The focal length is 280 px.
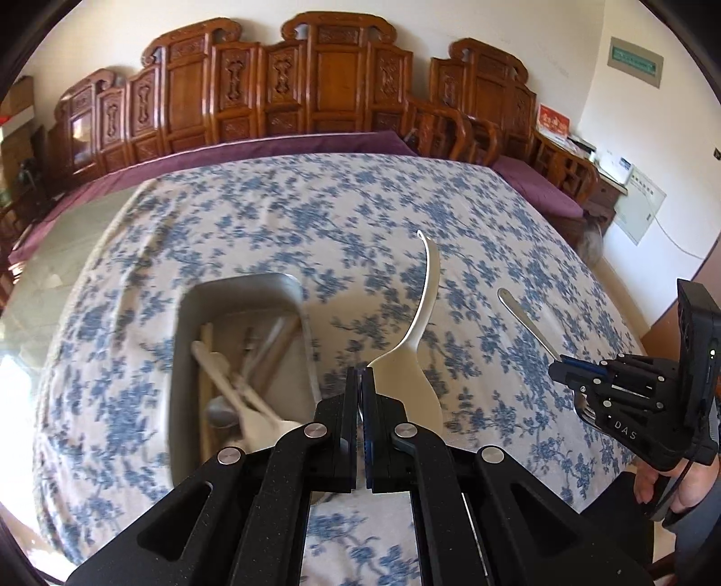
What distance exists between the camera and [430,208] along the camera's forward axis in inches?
19.02

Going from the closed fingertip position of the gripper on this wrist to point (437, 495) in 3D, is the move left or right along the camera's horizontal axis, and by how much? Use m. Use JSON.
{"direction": "right", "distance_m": 0.019}

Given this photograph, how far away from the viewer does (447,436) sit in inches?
9.02

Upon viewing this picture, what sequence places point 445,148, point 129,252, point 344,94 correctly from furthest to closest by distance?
point 344,94 → point 445,148 → point 129,252

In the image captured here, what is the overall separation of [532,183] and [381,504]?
4.254 feet

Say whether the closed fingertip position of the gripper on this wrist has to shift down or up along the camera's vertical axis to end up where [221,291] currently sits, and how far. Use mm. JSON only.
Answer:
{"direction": "up", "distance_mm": 51}

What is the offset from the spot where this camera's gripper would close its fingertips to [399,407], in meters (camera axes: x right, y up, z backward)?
(0.014, -0.001, 0.036)

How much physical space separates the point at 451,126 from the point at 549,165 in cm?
81.1

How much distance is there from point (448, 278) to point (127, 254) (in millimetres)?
517

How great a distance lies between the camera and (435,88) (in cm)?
101.7

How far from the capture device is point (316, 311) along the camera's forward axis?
1.005ft

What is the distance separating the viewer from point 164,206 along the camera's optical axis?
0.43 meters

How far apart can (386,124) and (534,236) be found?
985 mm

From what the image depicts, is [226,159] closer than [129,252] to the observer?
No

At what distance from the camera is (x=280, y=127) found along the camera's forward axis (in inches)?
40.57

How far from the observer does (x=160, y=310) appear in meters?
0.28

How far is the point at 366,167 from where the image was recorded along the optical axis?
0.57m

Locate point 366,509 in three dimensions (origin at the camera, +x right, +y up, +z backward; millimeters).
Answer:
(5, -166, -183)

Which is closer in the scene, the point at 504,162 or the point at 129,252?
the point at 129,252

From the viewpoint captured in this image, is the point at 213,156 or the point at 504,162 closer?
the point at 213,156

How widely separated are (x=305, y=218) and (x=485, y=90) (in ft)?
4.58

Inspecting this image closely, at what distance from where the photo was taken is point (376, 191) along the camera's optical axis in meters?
0.50

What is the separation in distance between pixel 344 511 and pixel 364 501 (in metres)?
0.02

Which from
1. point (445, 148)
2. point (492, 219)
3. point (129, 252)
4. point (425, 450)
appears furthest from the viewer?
point (445, 148)

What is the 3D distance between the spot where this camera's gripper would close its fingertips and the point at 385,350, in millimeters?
156

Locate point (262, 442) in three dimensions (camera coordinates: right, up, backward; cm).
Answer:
(-7.7, -10.6, -19.0)

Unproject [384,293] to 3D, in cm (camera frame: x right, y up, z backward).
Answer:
(2.9, 1.6, -33.4)
